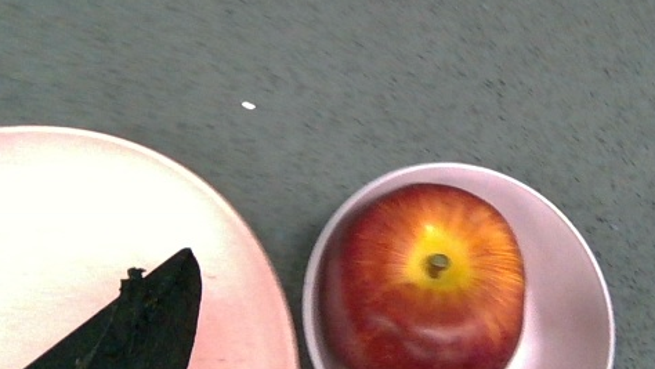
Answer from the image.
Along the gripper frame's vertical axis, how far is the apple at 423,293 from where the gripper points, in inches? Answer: Shift 2.4 in down.
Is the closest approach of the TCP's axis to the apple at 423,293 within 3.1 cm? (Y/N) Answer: N
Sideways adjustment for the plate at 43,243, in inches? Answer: That's 6.0 in to the left.
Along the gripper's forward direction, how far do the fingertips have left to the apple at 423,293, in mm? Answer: Roughly 58 mm ahead of the tips.
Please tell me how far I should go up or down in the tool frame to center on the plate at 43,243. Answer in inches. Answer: Move the gripper 3.1 in down.
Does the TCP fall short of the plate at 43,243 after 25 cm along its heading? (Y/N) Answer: N
